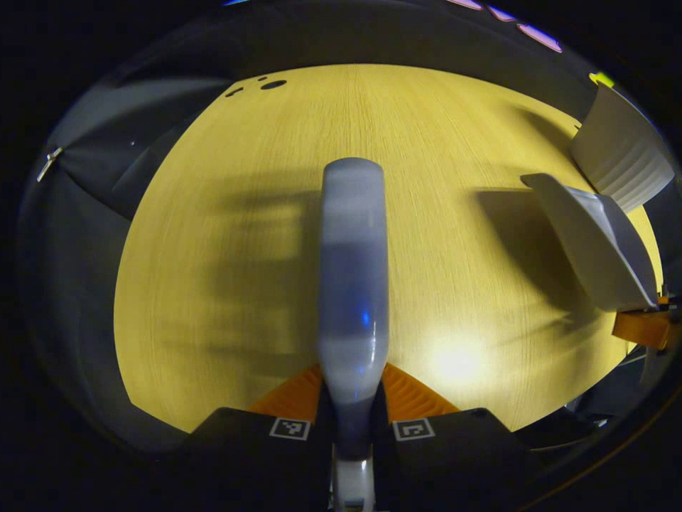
Q: Which is the more distant of the spot at pixel (462,145) and the spot at pixel (287,361)? Reply in plain English.
A: Farther: the spot at pixel (462,145)
Q: Which is the more distant of the spot at pixel (354,183) and the spot at pixel (425,190)? Reply in plain English.
A: Farther: the spot at pixel (425,190)
Q: Which is the more distant of the spot at pixel (364,121) and the spot at pixel (286,257)? Reply in plain English.
A: Farther: the spot at pixel (364,121)
Q: Along the viewing direction, how far away is the spot at pixel (212,388), in centimeters? Reply in plain English.
A: The spot at pixel (212,388) sits about 14.4cm away.
